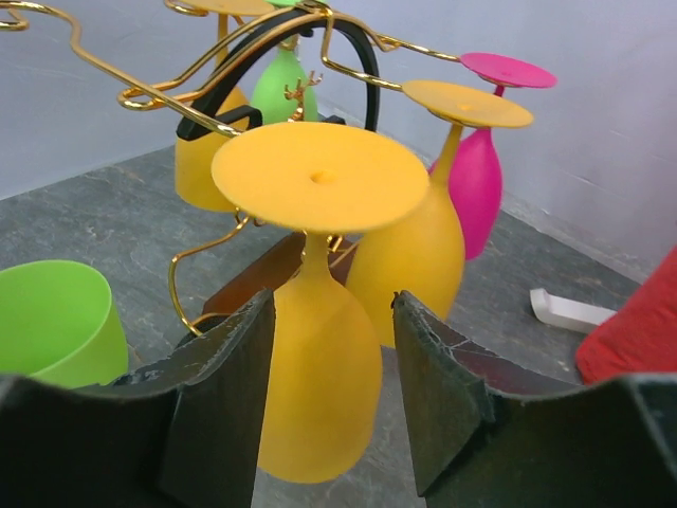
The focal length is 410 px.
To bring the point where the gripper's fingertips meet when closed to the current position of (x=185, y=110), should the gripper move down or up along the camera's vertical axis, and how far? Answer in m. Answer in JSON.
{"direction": "up", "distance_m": 0.078}

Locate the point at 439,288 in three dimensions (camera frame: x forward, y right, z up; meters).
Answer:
(0.273, 0.067, -0.022)

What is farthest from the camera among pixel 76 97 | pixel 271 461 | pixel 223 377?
pixel 76 97

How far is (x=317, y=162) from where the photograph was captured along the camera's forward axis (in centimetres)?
15.0

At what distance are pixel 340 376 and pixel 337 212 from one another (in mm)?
91

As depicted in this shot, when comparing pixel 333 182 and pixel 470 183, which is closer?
pixel 333 182

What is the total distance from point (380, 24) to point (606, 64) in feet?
1.13

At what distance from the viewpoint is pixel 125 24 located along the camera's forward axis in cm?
60.2

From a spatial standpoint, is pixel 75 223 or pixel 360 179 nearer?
pixel 360 179

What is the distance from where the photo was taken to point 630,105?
0.47m

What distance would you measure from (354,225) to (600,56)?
51.1cm

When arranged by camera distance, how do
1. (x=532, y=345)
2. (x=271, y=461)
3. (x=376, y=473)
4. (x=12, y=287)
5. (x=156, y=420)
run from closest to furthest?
(x=156, y=420) < (x=271, y=461) < (x=12, y=287) < (x=376, y=473) < (x=532, y=345)

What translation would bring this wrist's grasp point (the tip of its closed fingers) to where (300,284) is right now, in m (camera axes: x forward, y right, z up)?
(0.032, -0.015, 0.004)

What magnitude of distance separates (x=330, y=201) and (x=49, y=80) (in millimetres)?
634

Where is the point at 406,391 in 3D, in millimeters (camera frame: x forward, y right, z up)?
(119, 20, -39)

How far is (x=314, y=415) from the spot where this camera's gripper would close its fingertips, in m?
0.07

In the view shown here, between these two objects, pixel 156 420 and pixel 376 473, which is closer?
pixel 156 420

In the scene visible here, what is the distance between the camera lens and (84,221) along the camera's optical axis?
51.7 centimetres

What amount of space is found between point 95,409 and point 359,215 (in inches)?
3.73

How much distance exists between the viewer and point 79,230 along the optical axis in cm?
50.5

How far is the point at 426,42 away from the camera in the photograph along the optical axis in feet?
2.02

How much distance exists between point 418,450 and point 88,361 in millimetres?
186

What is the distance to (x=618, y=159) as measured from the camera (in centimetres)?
50.5

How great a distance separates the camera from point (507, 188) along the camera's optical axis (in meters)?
0.62

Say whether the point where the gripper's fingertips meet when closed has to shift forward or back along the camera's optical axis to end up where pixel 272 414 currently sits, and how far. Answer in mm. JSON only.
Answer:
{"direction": "forward", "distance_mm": 44}

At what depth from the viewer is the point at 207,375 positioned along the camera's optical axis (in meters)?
0.07

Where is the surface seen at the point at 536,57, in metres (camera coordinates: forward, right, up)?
(0.521, 0.253, 0.252)
